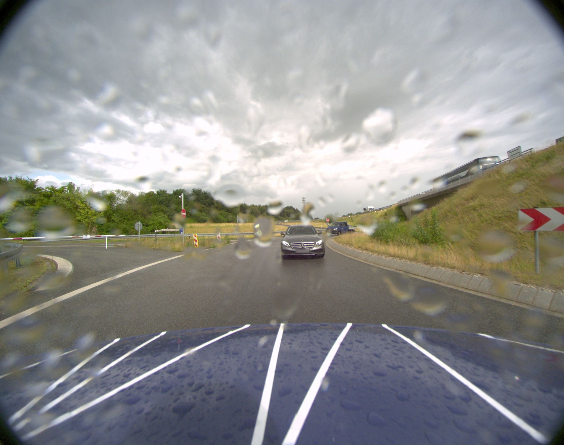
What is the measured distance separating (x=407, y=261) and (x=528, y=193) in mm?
8141

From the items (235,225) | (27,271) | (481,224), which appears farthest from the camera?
(235,225)

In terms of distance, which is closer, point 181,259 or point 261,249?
point 181,259

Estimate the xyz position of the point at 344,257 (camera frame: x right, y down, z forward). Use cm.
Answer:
(280, 152, 908)

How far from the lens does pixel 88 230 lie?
2831 cm

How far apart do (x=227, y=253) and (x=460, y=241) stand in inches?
450

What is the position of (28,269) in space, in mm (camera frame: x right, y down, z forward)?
(-9386, 1669, 7296)

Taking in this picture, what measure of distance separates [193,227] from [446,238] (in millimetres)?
52348

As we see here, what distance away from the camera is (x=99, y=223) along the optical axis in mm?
29501

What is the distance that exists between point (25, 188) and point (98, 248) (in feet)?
84.9

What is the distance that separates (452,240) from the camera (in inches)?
361

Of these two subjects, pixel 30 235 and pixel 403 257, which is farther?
pixel 30 235

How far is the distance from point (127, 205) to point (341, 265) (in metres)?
39.2

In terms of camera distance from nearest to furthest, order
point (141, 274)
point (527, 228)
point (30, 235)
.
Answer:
1. point (527, 228)
2. point (141, 274)
3. point (30, 235)

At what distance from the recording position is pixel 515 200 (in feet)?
31.6

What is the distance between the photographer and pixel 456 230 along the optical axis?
411 inches

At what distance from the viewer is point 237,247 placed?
14.8 m

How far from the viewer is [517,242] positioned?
6.73 metres

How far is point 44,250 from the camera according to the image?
13587 mm

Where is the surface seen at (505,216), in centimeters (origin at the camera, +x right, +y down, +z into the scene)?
(957, -37, 853)

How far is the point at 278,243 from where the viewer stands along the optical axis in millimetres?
16967

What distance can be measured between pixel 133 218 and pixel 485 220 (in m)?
41.3

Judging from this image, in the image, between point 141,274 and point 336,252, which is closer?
point 141,274
